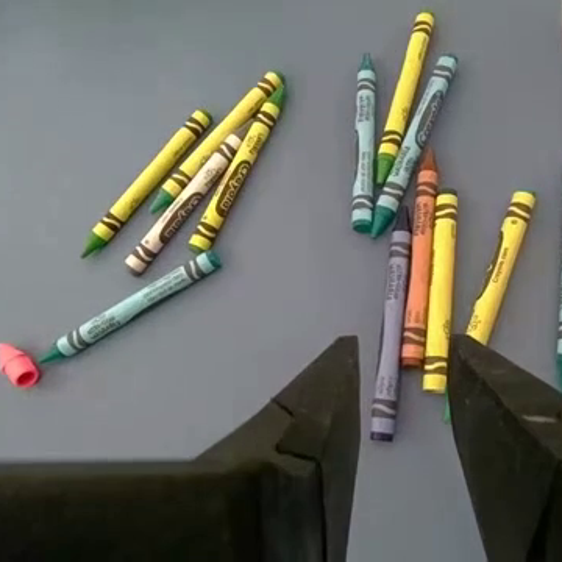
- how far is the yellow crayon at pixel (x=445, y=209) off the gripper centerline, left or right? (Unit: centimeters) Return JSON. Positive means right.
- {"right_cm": 2.4}
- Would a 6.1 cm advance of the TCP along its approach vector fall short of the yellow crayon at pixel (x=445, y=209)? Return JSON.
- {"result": true}
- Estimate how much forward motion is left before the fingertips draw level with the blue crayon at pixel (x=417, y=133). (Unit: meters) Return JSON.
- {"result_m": 0.128}
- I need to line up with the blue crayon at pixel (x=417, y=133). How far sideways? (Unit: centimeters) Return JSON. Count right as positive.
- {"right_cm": 1.5}
